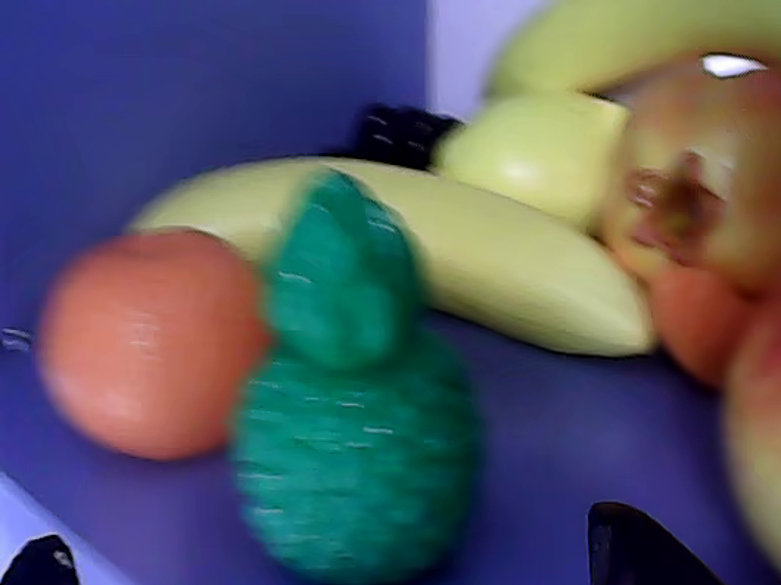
The orange fruit near (x=152, y=338), when compared with the green pineapple near (x=358, y=441) in the photo, sits on the left.
direction to move the yellow banana near (x=509, y=268) to reach the green pineapple near (x=358, y=441), left or right: left
toward the yellow banana near (x=509, y=268), the camera-relative depth direction for the green pineapple near (x=358, y=441): farther
